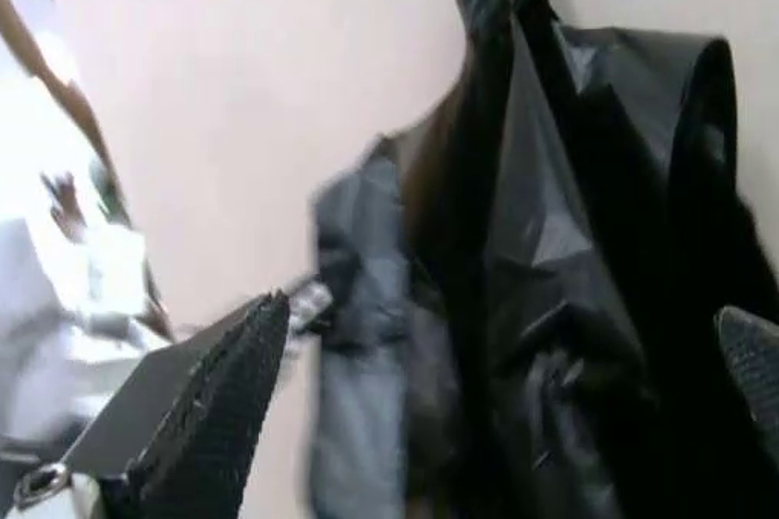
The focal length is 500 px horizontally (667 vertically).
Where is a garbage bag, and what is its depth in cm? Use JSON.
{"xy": [519, 337], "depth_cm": 37.6}
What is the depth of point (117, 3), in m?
0.573
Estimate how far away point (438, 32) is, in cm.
40.8
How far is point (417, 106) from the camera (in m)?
0.432
